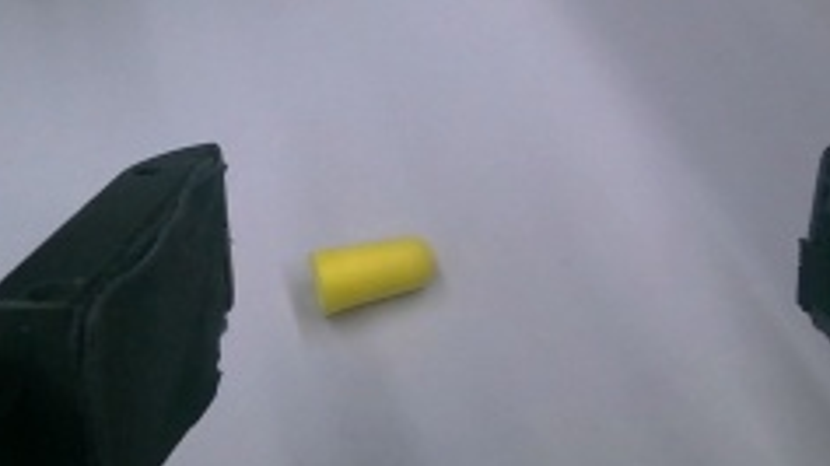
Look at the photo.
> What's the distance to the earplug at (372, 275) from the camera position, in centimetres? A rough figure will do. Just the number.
15
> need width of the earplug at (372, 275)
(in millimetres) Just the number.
11
